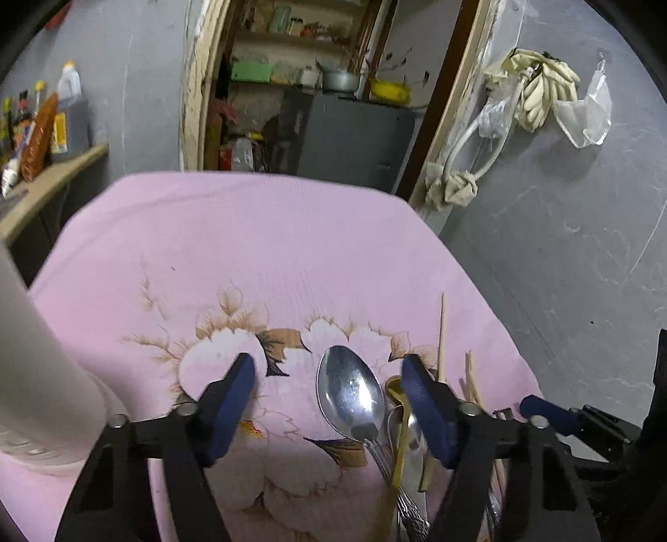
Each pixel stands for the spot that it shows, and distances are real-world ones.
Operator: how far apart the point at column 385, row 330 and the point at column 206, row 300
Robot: 13.0 cm
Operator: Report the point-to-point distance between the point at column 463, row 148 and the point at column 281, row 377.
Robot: 77.2 cm
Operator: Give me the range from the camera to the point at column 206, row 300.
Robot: 16.1 cm
